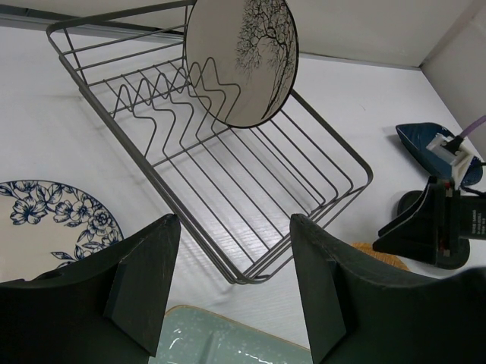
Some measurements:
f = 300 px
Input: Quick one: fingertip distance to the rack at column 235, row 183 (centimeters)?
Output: Roughly 30.7 centimetres.
